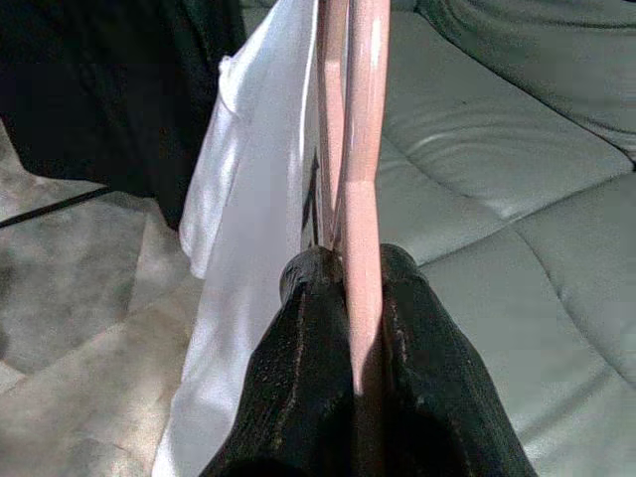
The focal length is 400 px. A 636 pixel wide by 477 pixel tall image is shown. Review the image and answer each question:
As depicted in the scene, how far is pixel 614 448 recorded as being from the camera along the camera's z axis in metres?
0.346

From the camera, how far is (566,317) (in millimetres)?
443

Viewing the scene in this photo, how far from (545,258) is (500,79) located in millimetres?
425

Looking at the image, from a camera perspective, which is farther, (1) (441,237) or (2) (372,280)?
(1) (441,237)

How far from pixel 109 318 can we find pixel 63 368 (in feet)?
0.377

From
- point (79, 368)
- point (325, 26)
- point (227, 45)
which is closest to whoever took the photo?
point (325, 26)

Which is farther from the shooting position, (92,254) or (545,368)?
(92,254)

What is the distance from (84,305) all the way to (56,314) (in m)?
0.055

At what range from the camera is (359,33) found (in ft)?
0.205

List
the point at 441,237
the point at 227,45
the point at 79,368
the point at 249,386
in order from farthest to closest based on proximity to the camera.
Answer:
the point at 79,368, the point at 441,237, the point at 227,45, the point at 249,386

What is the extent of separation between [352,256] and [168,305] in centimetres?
83.6

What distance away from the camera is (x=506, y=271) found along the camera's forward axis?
1.546ft

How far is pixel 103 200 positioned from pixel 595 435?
1043 mm

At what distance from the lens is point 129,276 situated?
865mm

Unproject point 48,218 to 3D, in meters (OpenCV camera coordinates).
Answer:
(-0.652, -0.034, 0.955)

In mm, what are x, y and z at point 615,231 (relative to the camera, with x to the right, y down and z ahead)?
(390, -2, 533)

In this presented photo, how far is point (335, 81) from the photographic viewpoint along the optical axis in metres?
0.119

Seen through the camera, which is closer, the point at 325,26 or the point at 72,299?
the point at 325,26

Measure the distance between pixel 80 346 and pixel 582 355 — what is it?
32.21 inches

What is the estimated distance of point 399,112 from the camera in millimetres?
644

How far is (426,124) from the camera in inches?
24.77

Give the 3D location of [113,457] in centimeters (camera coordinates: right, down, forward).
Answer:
(-34.0, 37.0, 65.6)

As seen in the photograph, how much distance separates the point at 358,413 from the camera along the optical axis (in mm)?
63
